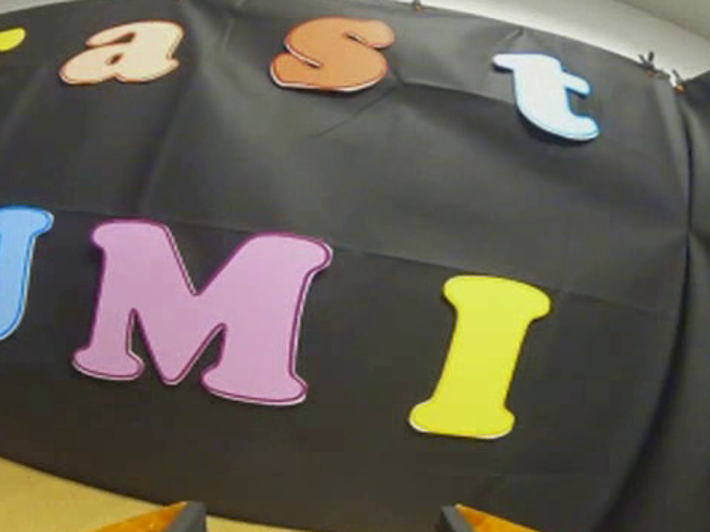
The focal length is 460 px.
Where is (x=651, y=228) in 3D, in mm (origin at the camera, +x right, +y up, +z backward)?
(532, 111, -679)

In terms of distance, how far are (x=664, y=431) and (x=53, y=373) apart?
1075 mm

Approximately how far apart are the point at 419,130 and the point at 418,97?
0.073m

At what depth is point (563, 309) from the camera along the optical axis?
0.655 meters

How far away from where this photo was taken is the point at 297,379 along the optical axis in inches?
24.84

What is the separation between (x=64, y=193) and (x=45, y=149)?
0.127 m

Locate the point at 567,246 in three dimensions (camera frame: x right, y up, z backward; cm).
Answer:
(33.6, 5.1, -66.6)

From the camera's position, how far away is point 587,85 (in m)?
0.709

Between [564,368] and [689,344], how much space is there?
0.281 metres

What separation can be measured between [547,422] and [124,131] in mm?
874

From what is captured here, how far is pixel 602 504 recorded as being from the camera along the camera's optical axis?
626 mm

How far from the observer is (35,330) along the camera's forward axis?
62.3 centimetres

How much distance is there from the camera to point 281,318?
635mm

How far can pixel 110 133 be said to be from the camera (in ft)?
2.161

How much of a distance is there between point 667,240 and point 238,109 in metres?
0.771

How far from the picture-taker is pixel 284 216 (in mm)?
652

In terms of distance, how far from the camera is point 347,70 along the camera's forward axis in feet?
2.274

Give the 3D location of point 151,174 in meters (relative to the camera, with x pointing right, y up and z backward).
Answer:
(-0.310, 0.178, -0.651)
